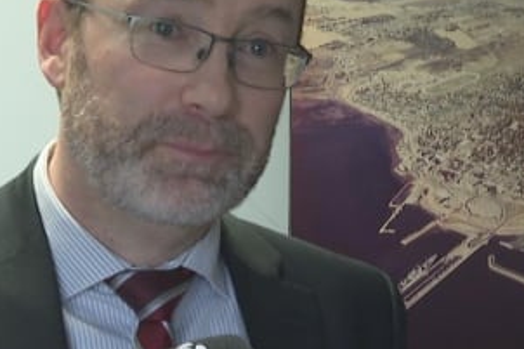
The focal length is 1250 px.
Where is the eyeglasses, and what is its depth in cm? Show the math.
Position in the image: (200, 46)
Edges: (65, 0), (302, 73)
Size in pixels = √((302 - 65)² + (73 - 0)²) = 248 px
True size ≈ 15.4 cm
Depth = focal length · true size / size in pixels = 1250 · 15.4 / 248 = 77.6 cm
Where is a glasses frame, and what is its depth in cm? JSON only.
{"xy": [209, 49], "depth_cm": 77.0}
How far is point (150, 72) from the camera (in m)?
0.764
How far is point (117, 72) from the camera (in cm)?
77.1
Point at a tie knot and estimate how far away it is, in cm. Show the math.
Position in the image: (151, 289)
Edges: (117, 292), (189, 283)
Size in pixels = √((189 - 117)² + (292 - 283)²) = 73 px
True size ≈ 4.8 cm
Depth = focal length · true size / size in pixels = 1250 · 4.8 / 73 = 82.2 cm
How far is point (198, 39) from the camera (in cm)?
77.0
